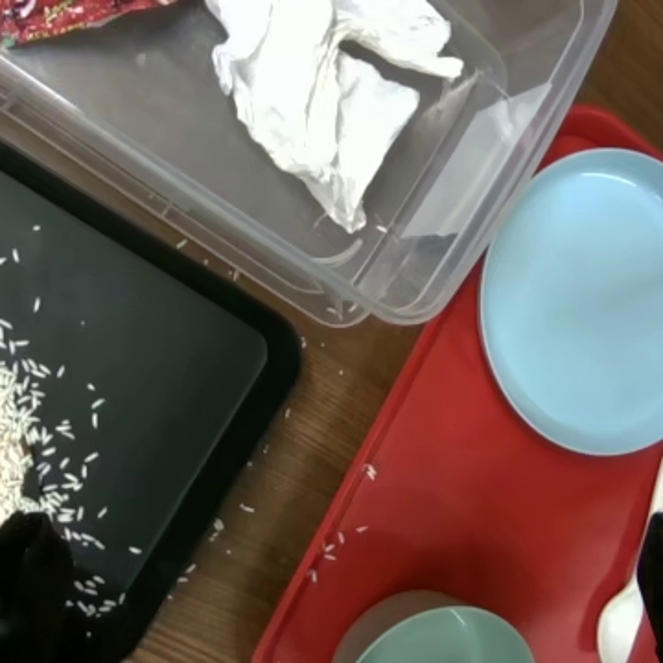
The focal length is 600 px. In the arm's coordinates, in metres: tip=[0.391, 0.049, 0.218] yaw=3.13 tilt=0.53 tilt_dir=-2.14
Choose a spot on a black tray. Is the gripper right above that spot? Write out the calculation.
Black tray: at (135, 314)
Spot straight below the gripper: (224, 390)
Offset right in the picture ≈ -0.044 m
Offset up in the picture ≈ 0.038 m
Picture right, in the arm's axes = (cos(yaw), sin(yaw)) = (cos(3.13), sin(3.13)) = (-1.000, 0.012)
Picture up, in the arm's axes = (-sin(yaw), cos(yaw)) = (-0.012, -1.000)
Move = offset right · picture right + offset up · picture up = -0.044 · (-1.000, 0.012) + 0.038 · (-0.012, -1.000) = (0.044, -0.039) m
New position = tip + move = (0.391, 0.049) + (0.044, -0.039) = (0.435, 0.010) m
Distance to move = √(0.044² + (-0.039)²) = 0.059 m
Lined up (within 0.02 m)? 0.059 ≥ 0.02, so no
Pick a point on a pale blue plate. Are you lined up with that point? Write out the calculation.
Pale blue plate: at (606, 299)
Spot straight below the gripper: (224, 390)
Offset right in the picture ≈ 0.234 m
Offset up in the picture ≈ 0.053 m
Picture right, in the arm's axes = (cos(yaw), sin(yaw)) = (cos(3.13), sin(3.13)) = (-1.000, 0.012)
Picture up, in the arm's axes = (-sin(yaw), cos(yaw)) = (-0.012, -1.000)
Move = offset right · picture right + offset up · picture up = 0.234 · (-1.000, 0.012) + 0.053 · (-0.012, -1.000) = (-0.235, -0.050) m
New position = tip + move = (0.391, 0.049) + (-0.235, -0.050) = (0.156, -0.001) m
Distance to move = √((-0.235)² + (-0.050)²) = 0.240 m
Lined up (within 0.02 m)? 0.240 ≥ 0.02, so no
